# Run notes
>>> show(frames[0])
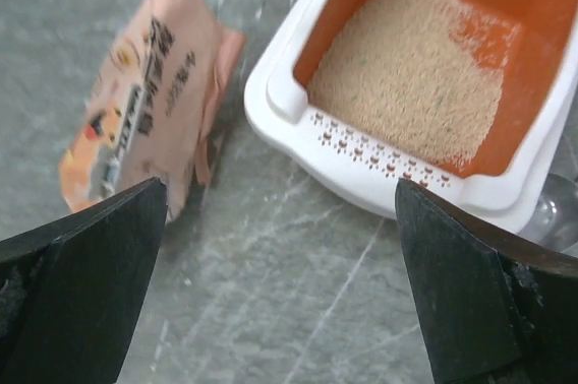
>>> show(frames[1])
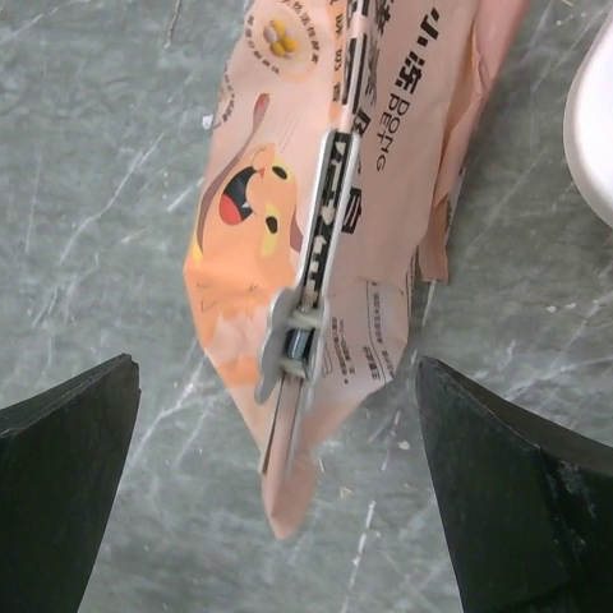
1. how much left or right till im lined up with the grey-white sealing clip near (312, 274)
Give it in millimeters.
11 to the right
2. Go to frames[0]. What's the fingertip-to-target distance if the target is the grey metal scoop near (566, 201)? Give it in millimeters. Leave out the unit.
428
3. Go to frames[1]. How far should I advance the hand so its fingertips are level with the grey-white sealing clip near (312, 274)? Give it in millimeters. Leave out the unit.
44
